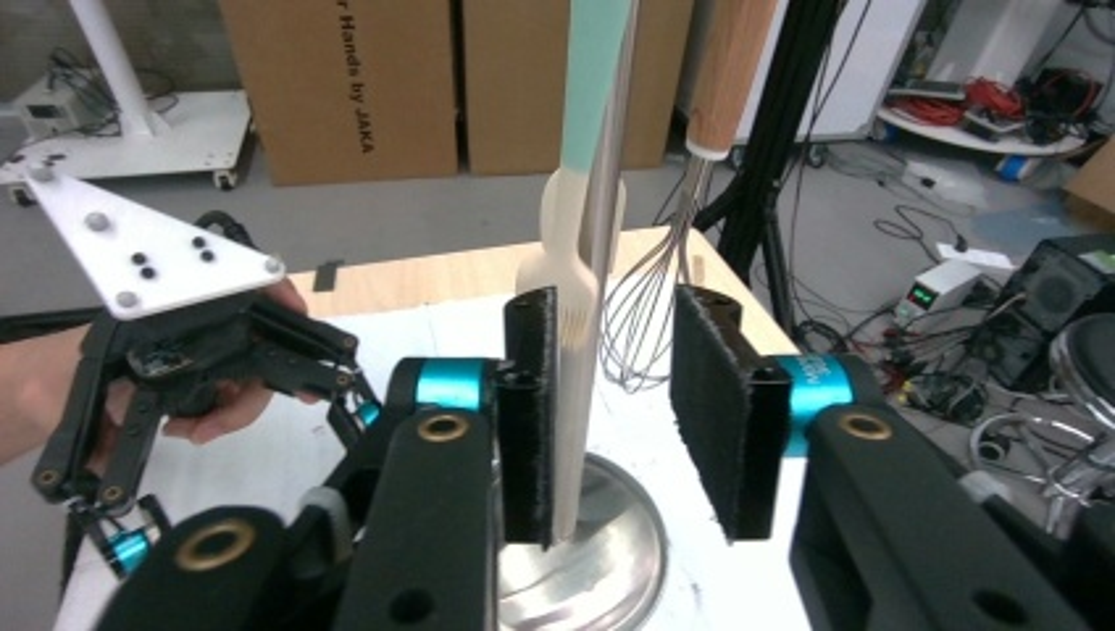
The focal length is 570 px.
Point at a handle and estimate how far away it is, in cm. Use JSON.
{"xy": [721, 85], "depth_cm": 20.8}
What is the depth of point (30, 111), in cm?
184.1
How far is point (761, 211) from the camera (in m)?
1.468
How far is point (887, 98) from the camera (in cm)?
269.7
